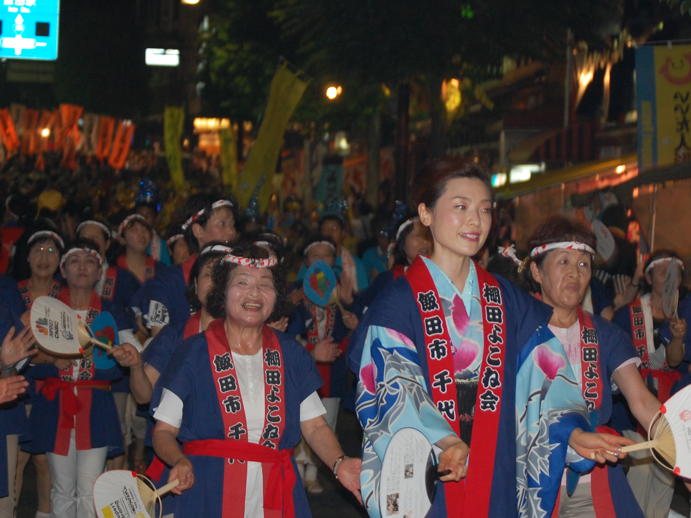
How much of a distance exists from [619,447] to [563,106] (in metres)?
25.8

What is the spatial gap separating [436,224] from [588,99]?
23.4 meters

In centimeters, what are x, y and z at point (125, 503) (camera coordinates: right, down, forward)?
(-80, 90, 379)

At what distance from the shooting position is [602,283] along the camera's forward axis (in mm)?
7220

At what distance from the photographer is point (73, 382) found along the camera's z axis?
6028 millimetres

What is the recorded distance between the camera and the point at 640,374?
4.41 m

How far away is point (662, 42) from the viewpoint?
13.4m

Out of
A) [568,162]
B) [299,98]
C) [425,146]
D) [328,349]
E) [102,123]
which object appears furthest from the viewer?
[102,123]

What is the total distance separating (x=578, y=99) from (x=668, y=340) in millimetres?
21673

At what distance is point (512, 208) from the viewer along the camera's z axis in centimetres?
1692

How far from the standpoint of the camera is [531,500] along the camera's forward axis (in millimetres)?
3349

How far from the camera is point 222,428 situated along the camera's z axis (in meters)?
3.90

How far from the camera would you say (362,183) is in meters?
32.4

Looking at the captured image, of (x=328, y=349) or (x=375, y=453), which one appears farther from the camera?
(x=328, y=349)

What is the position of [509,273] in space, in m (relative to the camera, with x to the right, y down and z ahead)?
(0.91, 0.08, 5.60)

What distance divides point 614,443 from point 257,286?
61.3 inches

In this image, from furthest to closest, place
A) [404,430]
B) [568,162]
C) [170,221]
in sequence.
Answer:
1. [568,162]
2. [170,221]
3. [404,430]

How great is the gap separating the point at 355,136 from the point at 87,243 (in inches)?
1409

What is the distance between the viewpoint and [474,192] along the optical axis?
3.39 m

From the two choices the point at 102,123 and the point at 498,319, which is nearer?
the point at 498,319

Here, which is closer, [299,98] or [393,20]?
[299,98]

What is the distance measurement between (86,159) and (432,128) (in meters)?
18.9

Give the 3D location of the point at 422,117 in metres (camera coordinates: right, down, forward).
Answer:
(2.51, -4.64, 33.35)
